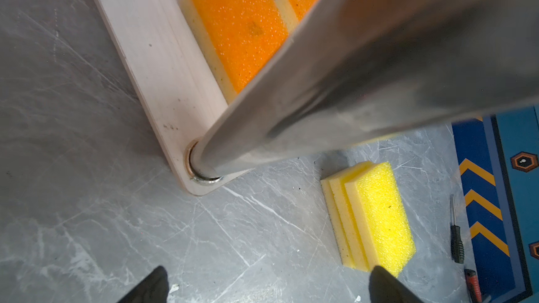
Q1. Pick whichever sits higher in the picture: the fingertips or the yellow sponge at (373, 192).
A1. The yellow sponge at (373, 192)

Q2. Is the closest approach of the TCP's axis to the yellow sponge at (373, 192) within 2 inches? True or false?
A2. False

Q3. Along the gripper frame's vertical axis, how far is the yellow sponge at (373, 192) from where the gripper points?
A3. Down 2.1 inches

